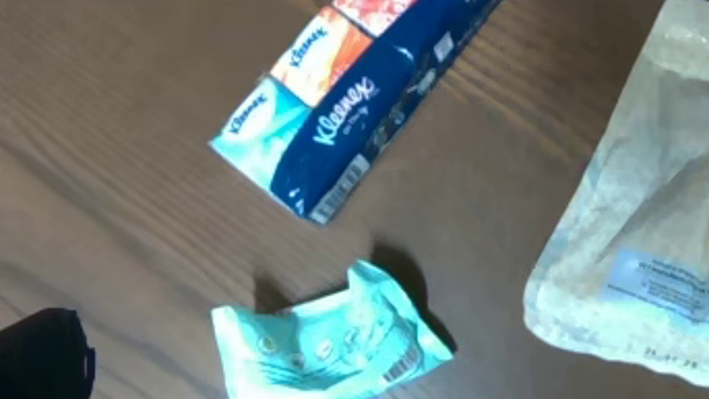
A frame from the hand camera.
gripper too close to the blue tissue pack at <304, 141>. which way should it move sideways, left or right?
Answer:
Right
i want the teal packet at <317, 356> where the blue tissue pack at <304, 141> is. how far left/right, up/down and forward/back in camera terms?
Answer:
0.6 cm left, 12.1 cm up, 0.3 cm back
